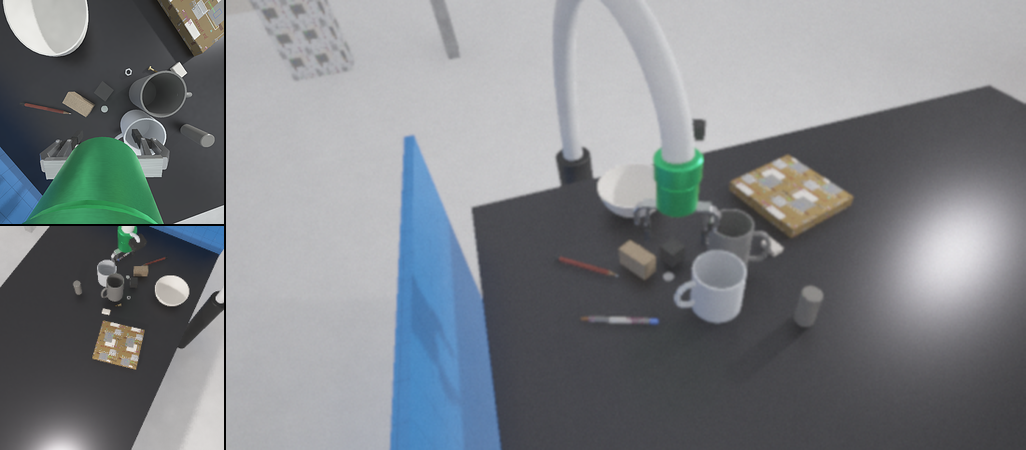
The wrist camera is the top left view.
Prompt: Judging from the image, how far is the bolt @ [151, 69] from the nut @ [129, 70], in m? Tell me briefly.
Response: Around 0.057 metres.

Prompt: From where the camera stands, is pixel [21, 184] or the box @ [78, 103] closer? Tell me briefly.
Response: The box @ [78, 103] is closer.

Prompt: Compute the norm of the vector from the cube @ [103, 91] to the box @ [78, 103]. Give it in m. Tell me briefly.
Response: Close to 0.068 metres.

Prompt: Farther one, the cube @ [103, 91] or the mug @ [142, 126]? Tell me briefly.
Response: the mug

Prompt: From the camera, how far is the bolt @ [151, 69], in m? Tell me briefly.
Response: It's about 0.257 metres away.

Prompt: Report the depth value at the pencil @ [43, 108]. Give it in m. Tell me briefly.
Response: That's 0.276 metres.

Prompt: How distant is the coin @ [104, 109] from the mug @ [142, 126], in m? Tell me briefly.
Response: Close to 0.125 metres.

